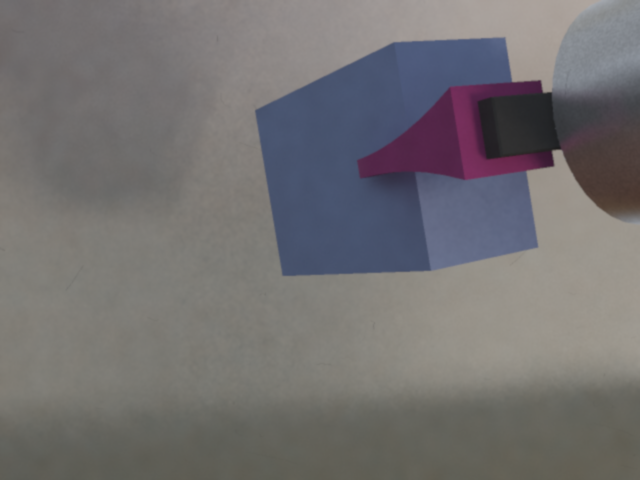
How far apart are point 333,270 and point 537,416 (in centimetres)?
45.9

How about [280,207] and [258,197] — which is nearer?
[280,207]

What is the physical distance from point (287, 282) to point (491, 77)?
313mm

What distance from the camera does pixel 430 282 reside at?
0.59m

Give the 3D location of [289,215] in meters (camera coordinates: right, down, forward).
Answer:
(-0.013, -0.011, 0.350)

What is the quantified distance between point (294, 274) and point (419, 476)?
18.16 inches

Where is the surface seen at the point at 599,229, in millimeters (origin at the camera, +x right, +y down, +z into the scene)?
(203, -8, 577)

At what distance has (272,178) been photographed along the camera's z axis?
359mm

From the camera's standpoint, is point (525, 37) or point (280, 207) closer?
point (280, 207)

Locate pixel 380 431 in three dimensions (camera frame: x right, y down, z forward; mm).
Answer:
(53, 169, 699)

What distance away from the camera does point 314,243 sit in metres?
0.33

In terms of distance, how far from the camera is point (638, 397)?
0.72 m

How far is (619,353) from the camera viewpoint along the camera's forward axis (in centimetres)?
67.2

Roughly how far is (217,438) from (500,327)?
255 millimetres

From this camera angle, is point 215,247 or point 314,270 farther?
point 215,247

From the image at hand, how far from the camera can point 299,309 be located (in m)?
0.59

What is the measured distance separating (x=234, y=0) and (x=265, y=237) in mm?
169

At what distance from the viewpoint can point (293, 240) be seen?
35.0 cm

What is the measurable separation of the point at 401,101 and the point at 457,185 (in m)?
0.04

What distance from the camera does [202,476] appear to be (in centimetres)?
70.8

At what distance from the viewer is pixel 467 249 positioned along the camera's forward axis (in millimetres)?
274

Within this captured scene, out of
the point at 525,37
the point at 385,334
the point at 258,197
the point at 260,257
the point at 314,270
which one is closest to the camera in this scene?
the point at 314,270

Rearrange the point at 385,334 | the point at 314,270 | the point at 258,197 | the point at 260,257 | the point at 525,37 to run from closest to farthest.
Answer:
the point at 314,270, the point at 525,37, the point at 258,197, the point at 260,257, the point at 385,334
